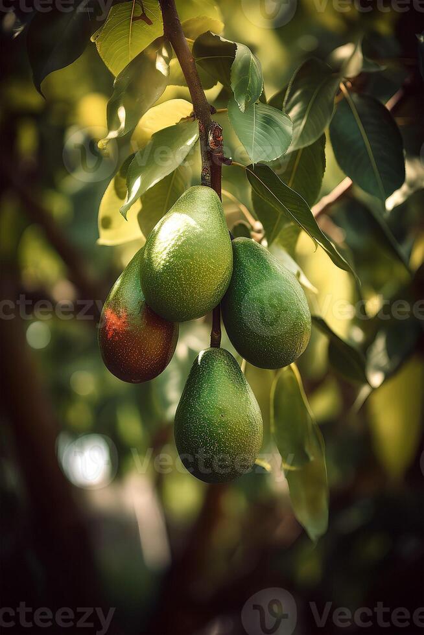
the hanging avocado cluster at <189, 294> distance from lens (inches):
24
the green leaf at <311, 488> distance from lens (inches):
33
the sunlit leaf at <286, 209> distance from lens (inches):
26
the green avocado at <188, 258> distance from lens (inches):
24
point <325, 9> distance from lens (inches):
45
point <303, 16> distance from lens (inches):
47
